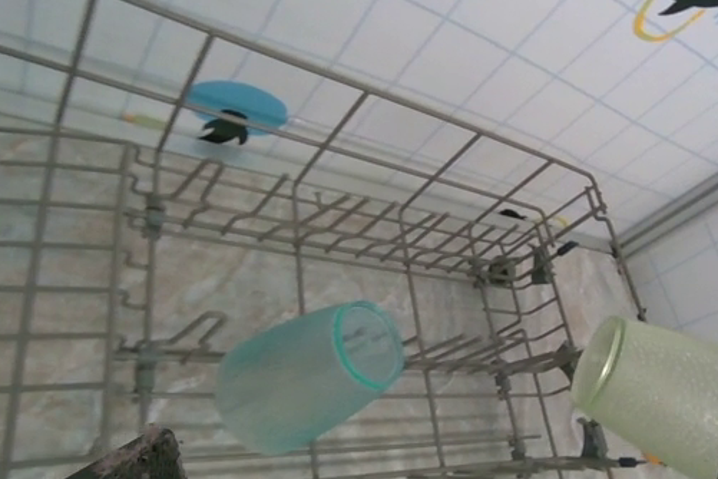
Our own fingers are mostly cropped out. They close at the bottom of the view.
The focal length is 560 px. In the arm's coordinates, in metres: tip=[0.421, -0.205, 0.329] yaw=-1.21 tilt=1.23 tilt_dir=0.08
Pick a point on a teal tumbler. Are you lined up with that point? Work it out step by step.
Teal tumbler: at (297, 379)
Going straight down, the gripper lands: below the image
Error right in the image ≈ 0.047 m
Error up in the image ≈ 0.106 m
Image right, in the arm's axes = (cos(yaw), sin(yaw)) = (cos(-1.21), sin(-1.21)) = (0.353, -0.936)
Image up, in the arm's axes = (-sin(yaw), cos(yaw)) = (0.936, 0.353)
Move = error right × image right + error up × image up = 0.047 × (0.353, -0.936) + 0.106 × (0.936, 0.353) = (0.116, -0.007) m
Goal = tip + move = (0.421, -0.205) + (0.116, -0.007) = (0.537, -0.212) m
Distance to move = √(0.116² + (-0.007)²) = 0.116 m
Lined up (within 0.02 m)? 0.116 ≥ 0.02, so no
